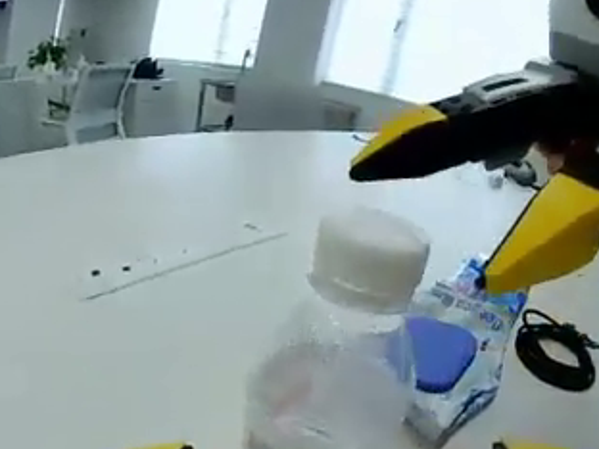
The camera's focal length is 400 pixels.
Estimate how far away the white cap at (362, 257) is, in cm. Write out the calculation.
Actual size ≈ 3.0 cm
Edge pixels: (316, 246), (422, 272)
Size in pixels = √((422 - 316)² + (272 - 246)²) = 109 px
Depth = focal length · actual size / size in pixels = 400 · 3.0 / 109 = 11.0 cm
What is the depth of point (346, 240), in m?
0.104
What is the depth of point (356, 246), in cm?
10.3
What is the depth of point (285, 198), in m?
0.669
